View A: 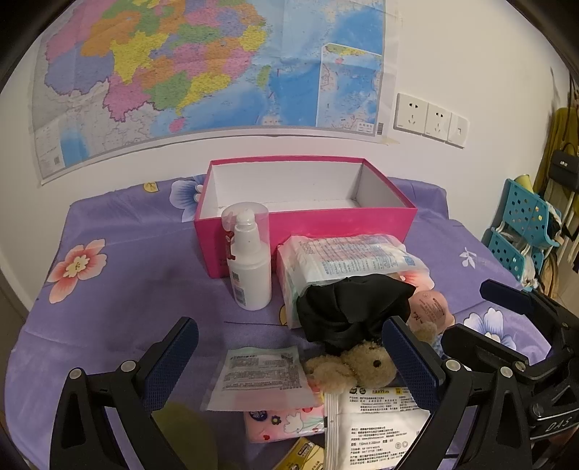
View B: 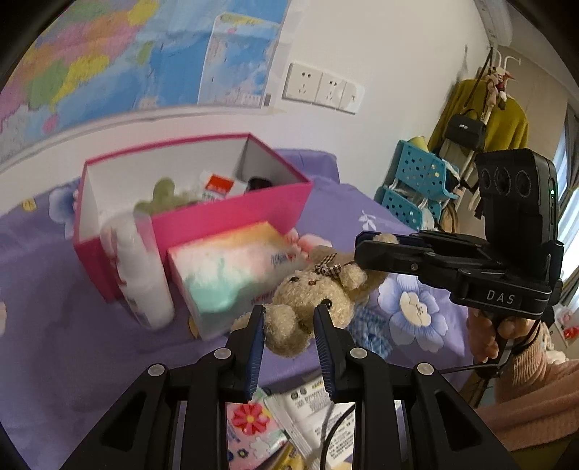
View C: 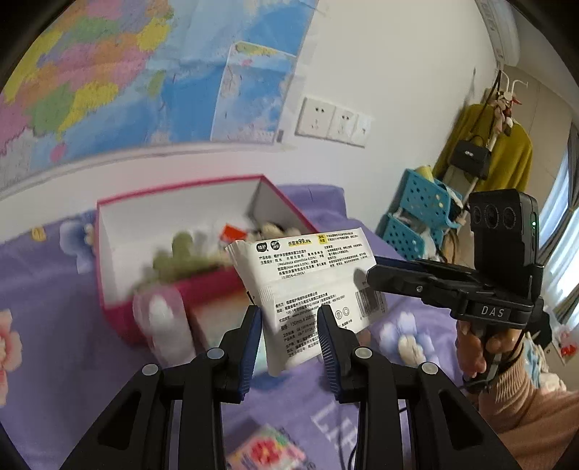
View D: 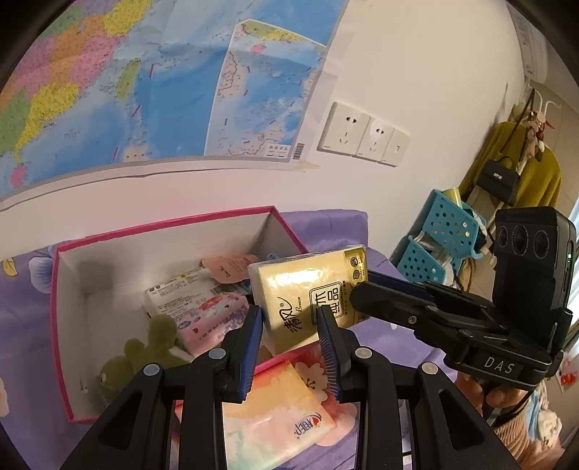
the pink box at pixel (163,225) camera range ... 21.4 centimeters
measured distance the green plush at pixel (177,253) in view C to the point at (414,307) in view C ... 40.0 centimeters
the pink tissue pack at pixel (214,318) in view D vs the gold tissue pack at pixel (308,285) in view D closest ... the gold tissue pack
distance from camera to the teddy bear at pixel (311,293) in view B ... 13.0 centimeters
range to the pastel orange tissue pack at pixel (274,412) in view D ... 15.9 centimeters
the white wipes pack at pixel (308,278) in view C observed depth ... 14.1 centimeters
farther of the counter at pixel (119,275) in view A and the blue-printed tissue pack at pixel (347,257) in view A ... the counter
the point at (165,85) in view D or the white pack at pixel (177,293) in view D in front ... the point at (165,85) in view D
